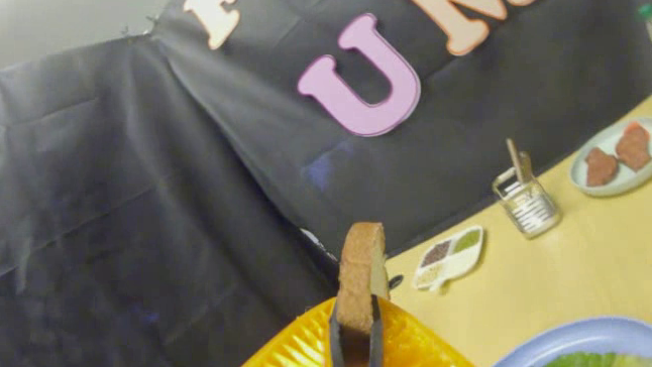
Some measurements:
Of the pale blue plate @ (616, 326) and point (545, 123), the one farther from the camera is point (545, 123).
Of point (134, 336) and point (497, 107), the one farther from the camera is point (497, 107).
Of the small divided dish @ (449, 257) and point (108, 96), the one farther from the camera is point (108, 96).
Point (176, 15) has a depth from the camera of 1.09 m.
